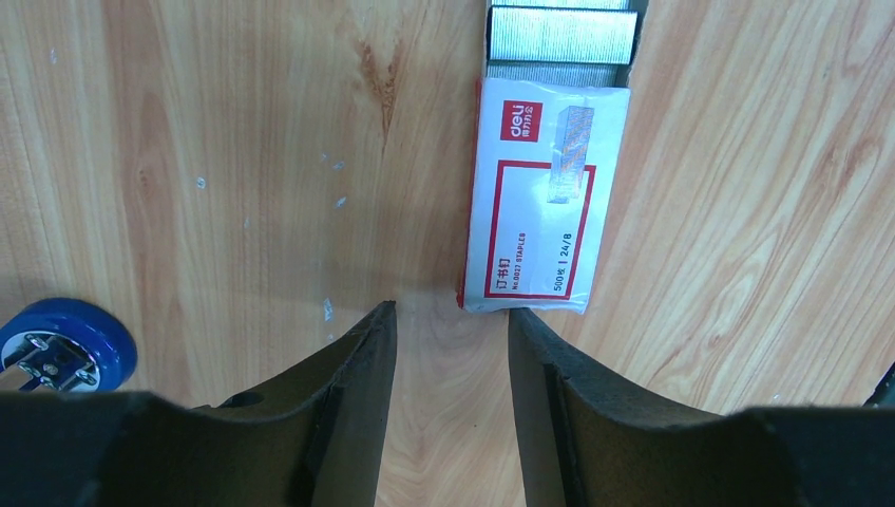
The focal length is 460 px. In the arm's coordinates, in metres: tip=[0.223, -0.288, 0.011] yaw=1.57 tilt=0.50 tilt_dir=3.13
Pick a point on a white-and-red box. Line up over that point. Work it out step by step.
White-and-red box: at (551, 127)
Going straight down, the gripper lands at: (451, 306)
Error right in the picture: about 0.025 m
Error up in the picture: about 0.060 m
Picture right, in the arm's axes = (cos(yaw), sin(yaw)) = (cos(1.57), sin(1.57)) = (0.001, 1.000)
Picture up, in the arm's axes = (-sin(yaw), cos(yaw)) = (-1.000, 0.001)
Move = error right * picture right + error up * picture up = 0.025 * (0.001, 1.000) + 0.060 * (-1.000, 0.001) = (-0.060, 0.025) m
Goal = tip + move = (0.223, -0.288) + (-0.060, 0.025) = (0.163, -0.263) m
Length of the move = sqrt((-0.060)^2 + 0.025^2) = 0.065 m
Lined up before the move (within 0.02 m)? 0.065 >= 0.02, so no
